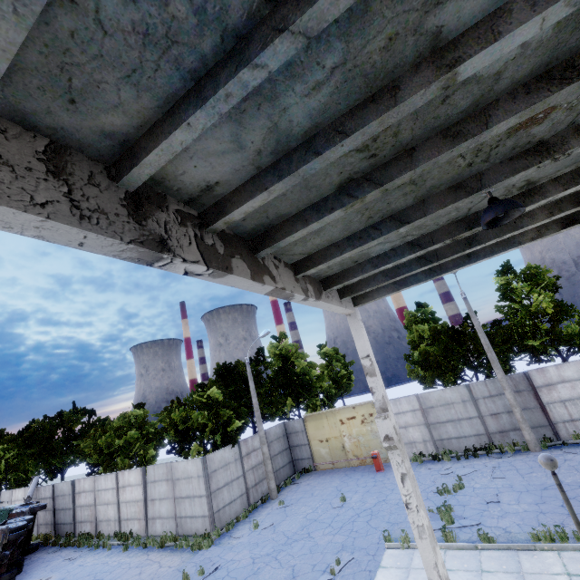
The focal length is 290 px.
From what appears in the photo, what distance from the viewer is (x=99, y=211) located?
252 cm

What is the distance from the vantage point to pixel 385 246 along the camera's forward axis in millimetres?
5805

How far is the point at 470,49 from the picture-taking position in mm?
2395

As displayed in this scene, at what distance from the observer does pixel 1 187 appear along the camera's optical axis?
1.96 meters

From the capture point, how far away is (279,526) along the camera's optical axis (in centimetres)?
1415

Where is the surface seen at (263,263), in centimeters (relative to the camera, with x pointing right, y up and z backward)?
(-43, 43, -468)

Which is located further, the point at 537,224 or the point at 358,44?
the point at 537,224

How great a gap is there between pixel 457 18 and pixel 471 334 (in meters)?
20.7

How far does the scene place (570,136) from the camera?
12.4 ft

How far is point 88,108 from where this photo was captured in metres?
2.32

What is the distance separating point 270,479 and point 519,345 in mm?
18550

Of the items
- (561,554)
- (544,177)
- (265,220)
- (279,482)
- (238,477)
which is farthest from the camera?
(279,482)

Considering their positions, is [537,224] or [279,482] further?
[279,482]

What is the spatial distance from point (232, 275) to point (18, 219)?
2.18m

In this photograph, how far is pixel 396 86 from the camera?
2676mm

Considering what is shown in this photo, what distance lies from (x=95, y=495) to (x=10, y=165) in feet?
87.5

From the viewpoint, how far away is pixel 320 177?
367cm

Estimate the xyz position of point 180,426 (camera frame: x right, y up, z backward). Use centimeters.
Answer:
(-773, -965, -2052)

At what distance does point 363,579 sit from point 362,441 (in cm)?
1156

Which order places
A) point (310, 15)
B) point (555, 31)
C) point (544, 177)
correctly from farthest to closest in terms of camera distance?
point (544, 177), point (555, 31), point (310, 15)

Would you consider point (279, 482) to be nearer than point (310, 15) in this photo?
No

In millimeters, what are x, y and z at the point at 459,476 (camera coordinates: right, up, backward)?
(8157, -8940, -13922)

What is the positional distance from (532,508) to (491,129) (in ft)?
44.7
